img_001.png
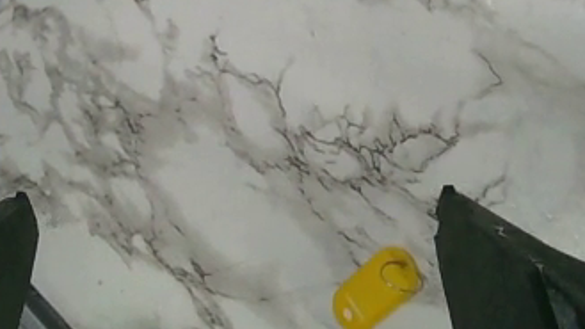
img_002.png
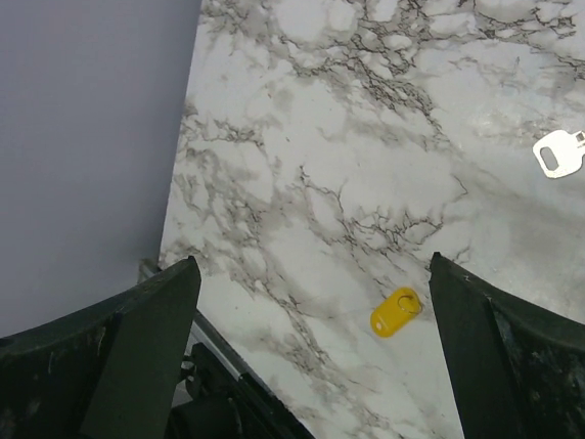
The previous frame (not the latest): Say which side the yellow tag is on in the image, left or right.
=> right
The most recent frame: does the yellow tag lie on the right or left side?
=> right
